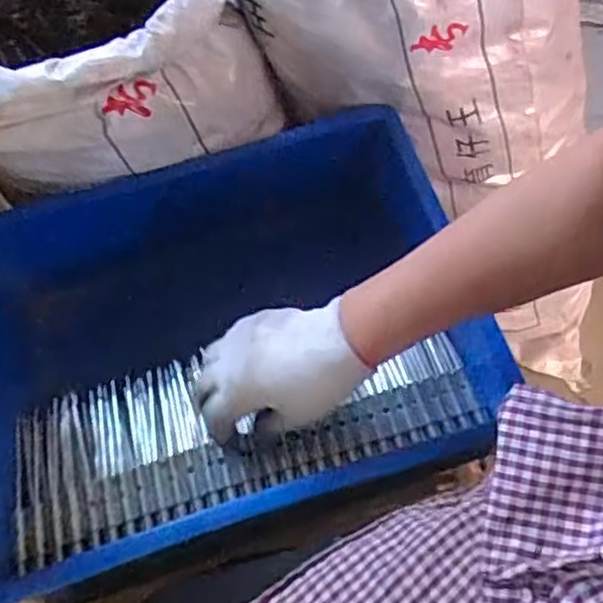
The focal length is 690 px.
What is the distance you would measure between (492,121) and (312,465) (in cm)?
33.5

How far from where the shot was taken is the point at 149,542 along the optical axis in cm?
50.4

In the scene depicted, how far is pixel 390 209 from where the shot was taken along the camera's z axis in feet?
2.107

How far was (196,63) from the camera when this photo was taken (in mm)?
552

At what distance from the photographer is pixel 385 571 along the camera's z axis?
0.445m

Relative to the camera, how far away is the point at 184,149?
1.939 feet

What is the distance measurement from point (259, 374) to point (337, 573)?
0.126 m

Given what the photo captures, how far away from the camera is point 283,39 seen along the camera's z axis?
0.589 metres

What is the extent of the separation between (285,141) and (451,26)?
0.177 m

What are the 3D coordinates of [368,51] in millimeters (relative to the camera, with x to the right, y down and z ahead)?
(56, -210, 545)

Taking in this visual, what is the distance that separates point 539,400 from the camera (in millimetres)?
400

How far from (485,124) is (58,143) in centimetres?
37.7

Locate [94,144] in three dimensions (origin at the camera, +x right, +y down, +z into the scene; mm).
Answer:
(-171, -134, 569)

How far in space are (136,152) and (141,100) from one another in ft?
0.162

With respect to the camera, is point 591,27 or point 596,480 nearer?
point 596,480

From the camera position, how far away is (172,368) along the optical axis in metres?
0.619

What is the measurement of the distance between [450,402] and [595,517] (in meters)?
0.198

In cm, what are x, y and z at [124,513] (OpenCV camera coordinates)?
(-12.6, 14.6, 55.4)

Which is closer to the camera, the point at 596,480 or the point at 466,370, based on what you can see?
the point at 596,480

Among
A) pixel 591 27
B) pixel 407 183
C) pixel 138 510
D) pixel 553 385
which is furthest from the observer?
pixel 591 27

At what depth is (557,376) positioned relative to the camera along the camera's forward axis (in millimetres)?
963

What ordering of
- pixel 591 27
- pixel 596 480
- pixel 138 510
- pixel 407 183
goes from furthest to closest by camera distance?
pixel 591 27, pixel 407 183, pixel 138 510, pixel 596 480
